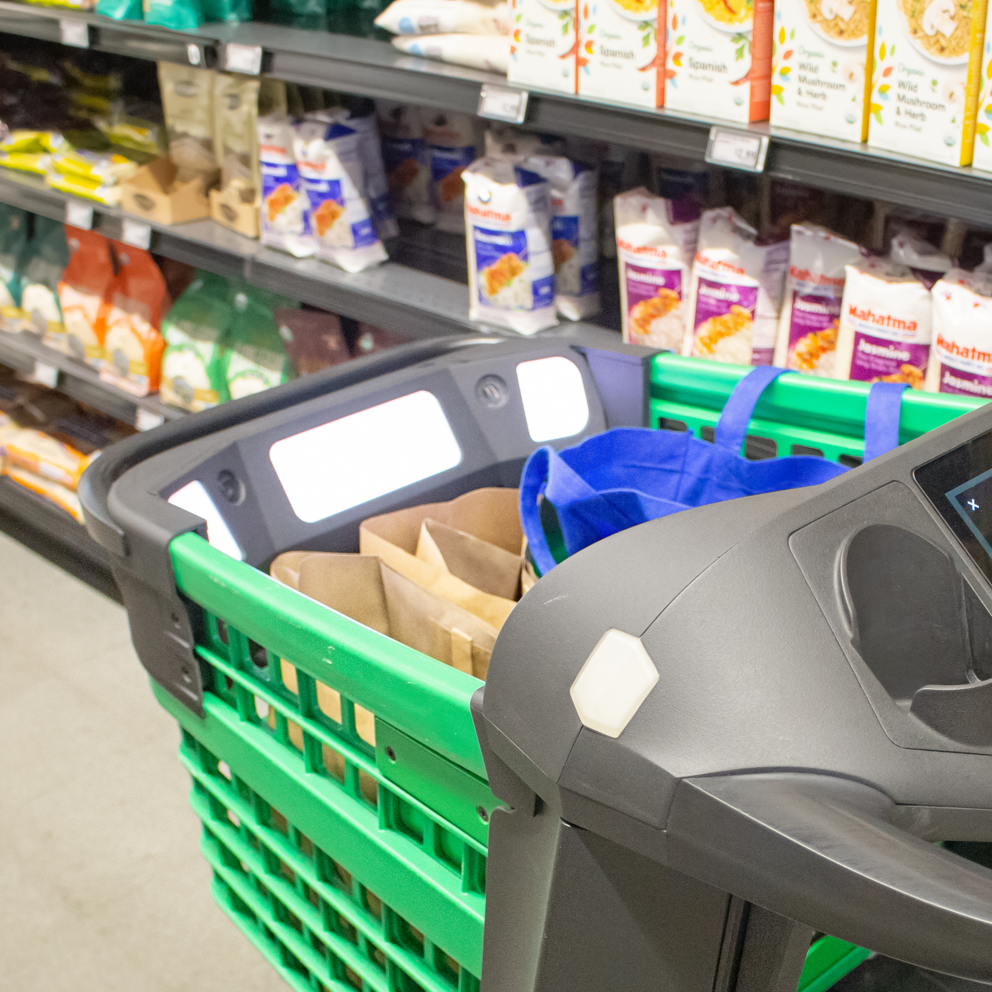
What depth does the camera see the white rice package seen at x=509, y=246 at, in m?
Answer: 1.95 meters.
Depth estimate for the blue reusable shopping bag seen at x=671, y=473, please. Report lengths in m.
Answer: 1.31 meters.
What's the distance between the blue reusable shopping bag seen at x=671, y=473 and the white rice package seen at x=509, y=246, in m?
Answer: 0.73 meters.
